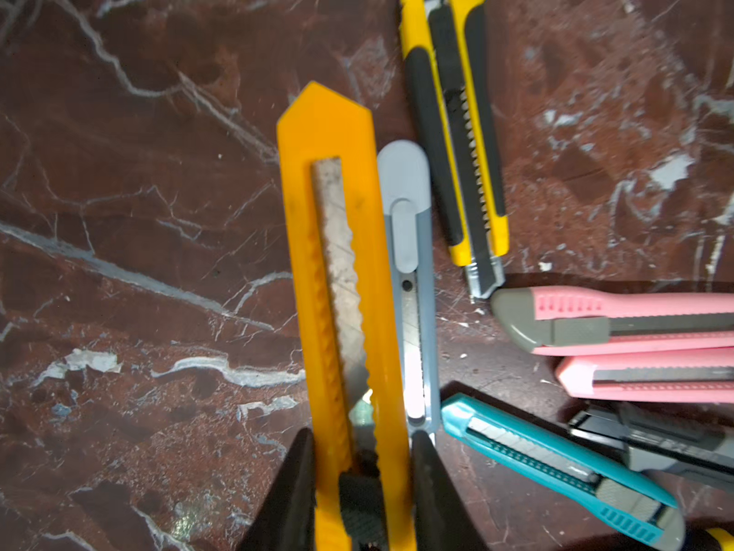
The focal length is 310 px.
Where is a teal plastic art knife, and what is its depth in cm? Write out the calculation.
Location: (628, 502)
Edges: (443, 402), (684, 532)
Span in the image = sqrt((684 - 443)^2 + (532 - 402)^2) = 274 px
True span ≈ 15.6 cm
Distance = focal length * true span / span in the image = 310 * 15.6 / 274 = 17.6 cm
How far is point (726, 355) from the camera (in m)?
0.164
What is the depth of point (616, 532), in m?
0.192
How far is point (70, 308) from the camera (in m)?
0.176
